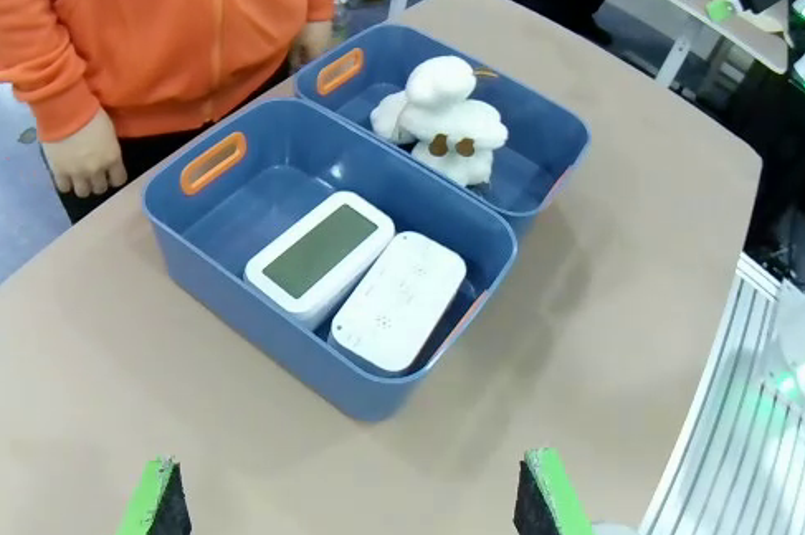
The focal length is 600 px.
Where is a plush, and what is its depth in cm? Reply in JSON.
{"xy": [455, 129], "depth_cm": 56.9}
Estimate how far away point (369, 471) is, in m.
0.47
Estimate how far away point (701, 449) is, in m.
0.68
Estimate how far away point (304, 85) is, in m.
0.60
